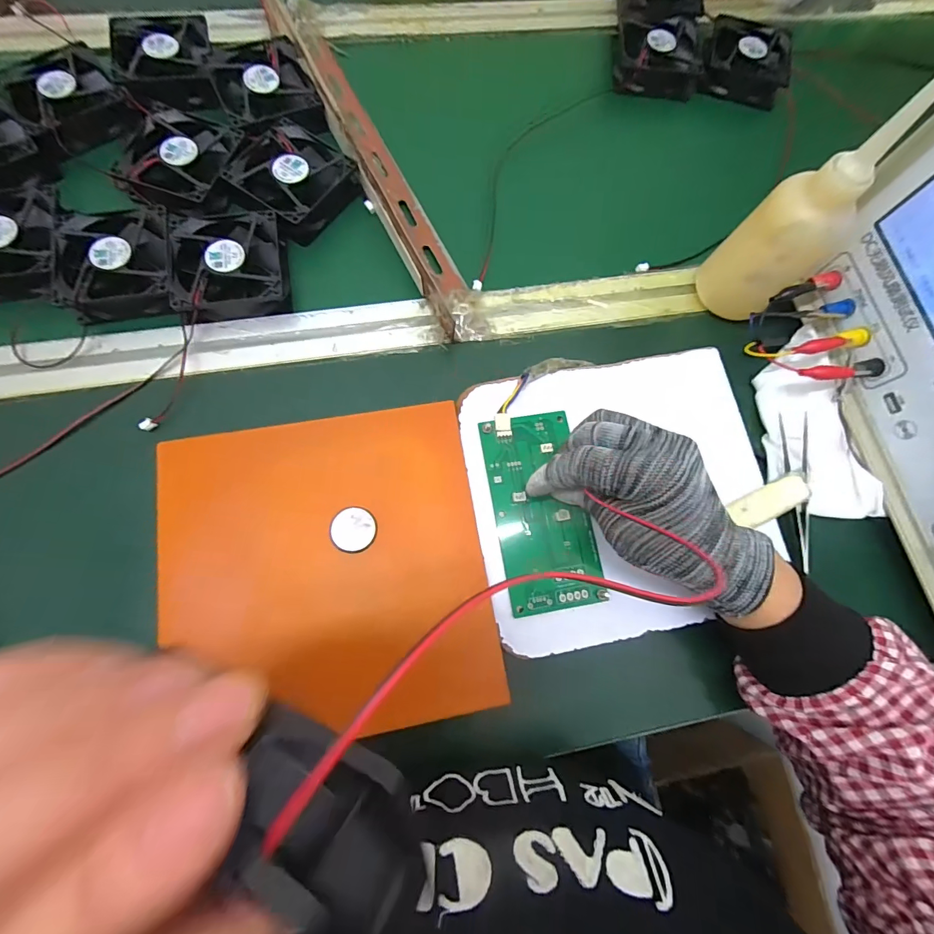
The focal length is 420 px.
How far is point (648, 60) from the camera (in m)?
0.41
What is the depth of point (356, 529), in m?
0.27
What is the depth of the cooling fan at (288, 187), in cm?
35.4
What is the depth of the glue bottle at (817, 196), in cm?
29.5
